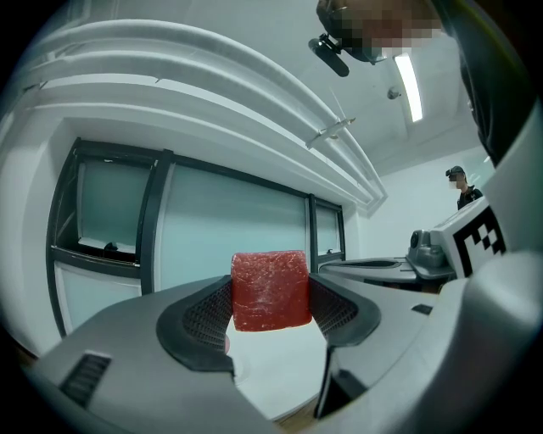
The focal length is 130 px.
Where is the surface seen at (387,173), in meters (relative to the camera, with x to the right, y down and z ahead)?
(2.475, -0.919, 2.126)

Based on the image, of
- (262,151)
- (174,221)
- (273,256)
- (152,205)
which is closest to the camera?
(273,256)

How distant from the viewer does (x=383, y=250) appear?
2.062 metres

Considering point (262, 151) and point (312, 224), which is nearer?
point (262, 151)

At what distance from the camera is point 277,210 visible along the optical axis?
1.270 metres

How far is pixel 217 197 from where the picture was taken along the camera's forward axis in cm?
93.4

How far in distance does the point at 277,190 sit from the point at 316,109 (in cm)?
80.8

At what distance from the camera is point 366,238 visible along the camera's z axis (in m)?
2.088

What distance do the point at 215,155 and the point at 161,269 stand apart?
0.842 m

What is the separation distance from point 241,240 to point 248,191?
428mm

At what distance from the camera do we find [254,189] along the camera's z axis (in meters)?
1.147

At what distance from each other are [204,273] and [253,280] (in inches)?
36.08

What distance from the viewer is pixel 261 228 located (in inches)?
44.55

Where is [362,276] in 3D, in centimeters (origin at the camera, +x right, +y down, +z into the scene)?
(8.3, 5.5, 9.6)

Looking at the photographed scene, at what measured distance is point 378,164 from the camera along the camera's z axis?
2.266 metres

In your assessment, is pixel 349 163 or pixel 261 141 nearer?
pixel 261 141

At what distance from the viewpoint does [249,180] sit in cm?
108.4

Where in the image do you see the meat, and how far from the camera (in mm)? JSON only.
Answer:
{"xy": [270, 291], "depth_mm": 84}
